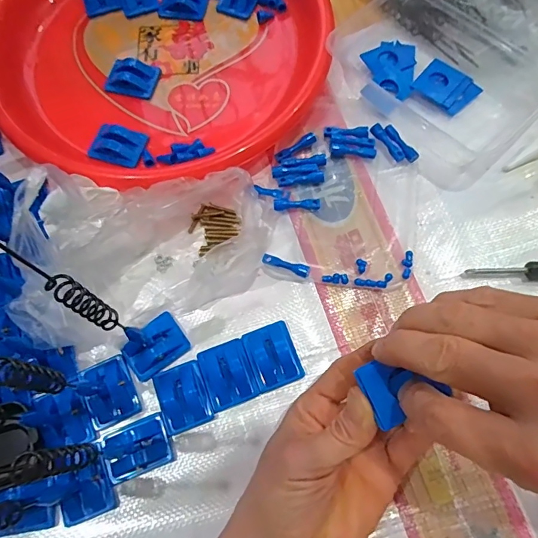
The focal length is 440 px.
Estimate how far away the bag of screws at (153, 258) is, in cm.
30.9
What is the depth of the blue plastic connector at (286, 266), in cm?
33.7
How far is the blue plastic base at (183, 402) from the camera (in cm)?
30.8
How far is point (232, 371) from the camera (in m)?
0.308
